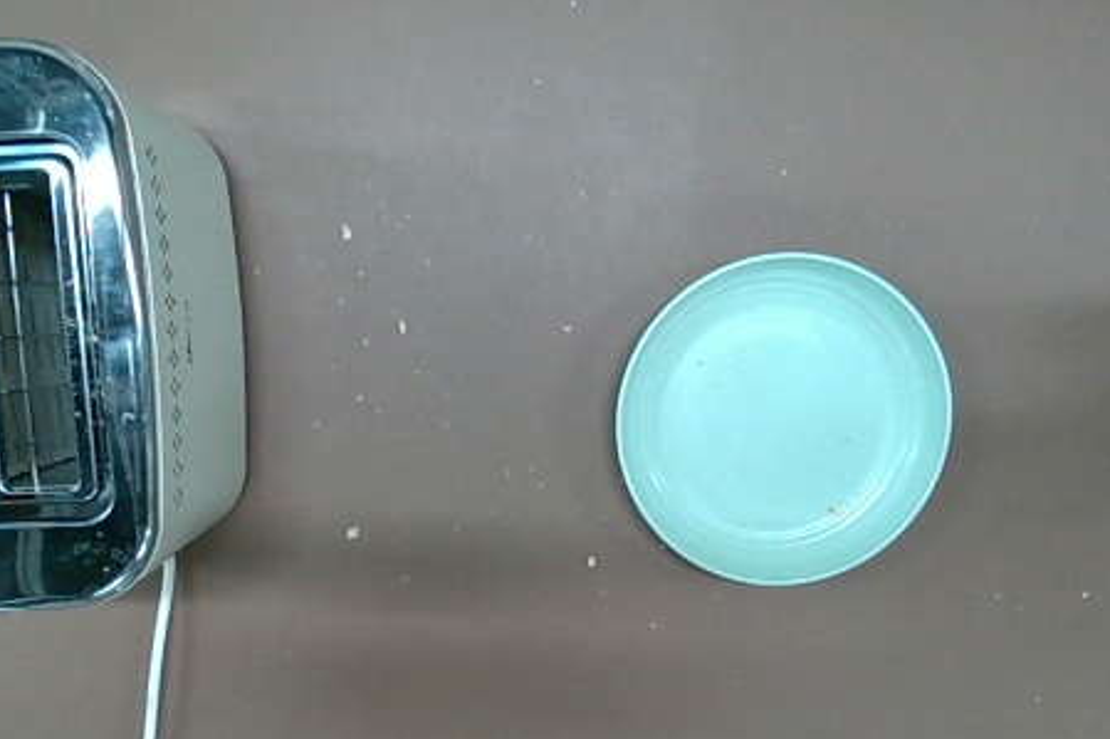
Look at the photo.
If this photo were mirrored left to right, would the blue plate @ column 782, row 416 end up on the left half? yes
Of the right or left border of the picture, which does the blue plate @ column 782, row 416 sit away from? left
